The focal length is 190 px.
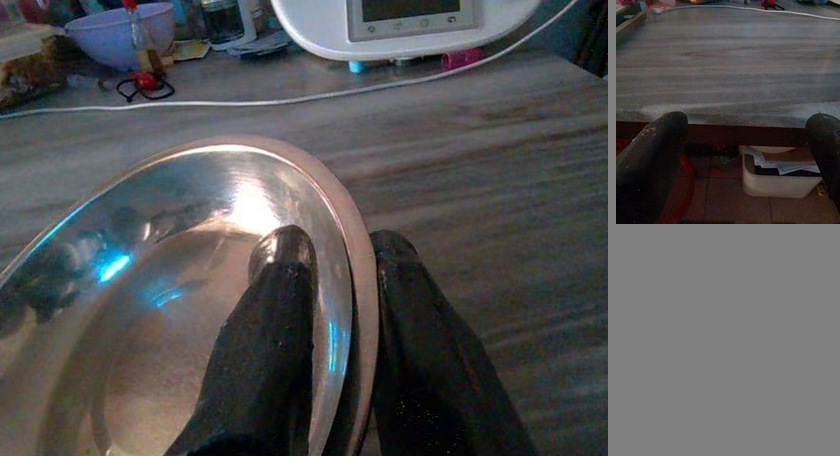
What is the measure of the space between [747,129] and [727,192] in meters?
0.735

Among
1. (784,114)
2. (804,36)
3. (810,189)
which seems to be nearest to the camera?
(784,114)

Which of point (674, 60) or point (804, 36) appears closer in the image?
point (674, 60)

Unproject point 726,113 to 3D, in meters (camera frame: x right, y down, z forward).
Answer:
(-0.001, 0.001, 0.156)

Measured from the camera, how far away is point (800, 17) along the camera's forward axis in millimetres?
389

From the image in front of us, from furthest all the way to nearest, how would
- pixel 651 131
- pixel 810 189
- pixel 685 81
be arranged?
pixel 810 189 → pixel 685 81 → pixel 651 131

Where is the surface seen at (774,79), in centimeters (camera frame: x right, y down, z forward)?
(4.7, -3.2, 19.0)

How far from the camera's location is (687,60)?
8.81 inches

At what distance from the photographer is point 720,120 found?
0.158 meters

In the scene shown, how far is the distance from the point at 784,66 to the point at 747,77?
0.051 meters

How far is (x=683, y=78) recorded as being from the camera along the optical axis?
193 mm

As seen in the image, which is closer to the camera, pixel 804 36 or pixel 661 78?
pixel 661 78

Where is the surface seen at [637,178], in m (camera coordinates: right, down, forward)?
(-0.028, 0.021, 0.061)

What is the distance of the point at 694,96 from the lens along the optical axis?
0.557 ft

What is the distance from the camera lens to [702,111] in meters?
0.158

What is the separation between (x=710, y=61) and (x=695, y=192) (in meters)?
0.729

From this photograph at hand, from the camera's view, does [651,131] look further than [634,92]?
No

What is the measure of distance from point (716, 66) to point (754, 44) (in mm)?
85

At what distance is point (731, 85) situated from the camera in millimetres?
183

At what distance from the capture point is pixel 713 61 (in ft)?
0.723

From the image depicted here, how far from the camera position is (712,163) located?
2.965 feet

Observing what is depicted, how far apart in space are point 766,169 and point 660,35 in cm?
51.3

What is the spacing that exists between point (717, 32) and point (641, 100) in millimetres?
185
